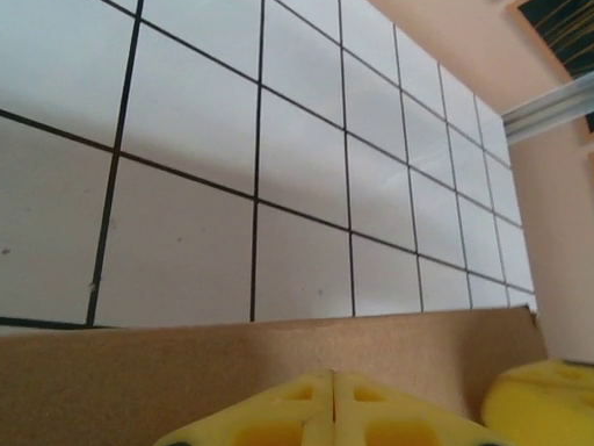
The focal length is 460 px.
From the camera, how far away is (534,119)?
0.744 metres

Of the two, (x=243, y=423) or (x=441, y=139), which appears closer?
(x=243, y=423)

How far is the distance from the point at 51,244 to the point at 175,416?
183 mm

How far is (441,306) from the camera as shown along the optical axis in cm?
45.9

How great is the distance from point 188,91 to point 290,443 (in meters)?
0.285

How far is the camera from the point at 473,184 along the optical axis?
595mm

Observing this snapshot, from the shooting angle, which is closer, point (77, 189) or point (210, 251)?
point (77, 189)

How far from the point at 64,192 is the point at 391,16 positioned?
0.459 metres

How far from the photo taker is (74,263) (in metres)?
0.237

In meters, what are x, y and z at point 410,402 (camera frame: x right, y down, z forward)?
(0.019, 0.030, 0.076)

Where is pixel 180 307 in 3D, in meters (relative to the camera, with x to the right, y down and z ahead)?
(-0.067, 0.049, 0.269)

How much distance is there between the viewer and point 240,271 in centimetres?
30.5

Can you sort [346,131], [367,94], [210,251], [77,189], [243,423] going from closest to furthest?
1. [243,423]
2. [77,189]
3. [210,251]
4. [346,131]
5. [367,94]

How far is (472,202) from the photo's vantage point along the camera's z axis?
57.6cm

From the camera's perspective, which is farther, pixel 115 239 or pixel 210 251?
pixel 210 251

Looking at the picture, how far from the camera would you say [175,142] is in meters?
0.298

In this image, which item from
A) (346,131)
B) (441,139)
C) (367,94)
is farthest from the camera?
(441,139)

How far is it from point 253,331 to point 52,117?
209 mm

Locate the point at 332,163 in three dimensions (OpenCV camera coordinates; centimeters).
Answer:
(3.1, -5.2, 40.3)

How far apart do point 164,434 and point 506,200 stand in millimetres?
670

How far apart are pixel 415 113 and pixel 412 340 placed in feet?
1.465

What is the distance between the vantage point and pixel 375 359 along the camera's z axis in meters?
0.123

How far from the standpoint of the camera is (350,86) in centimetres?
45.8
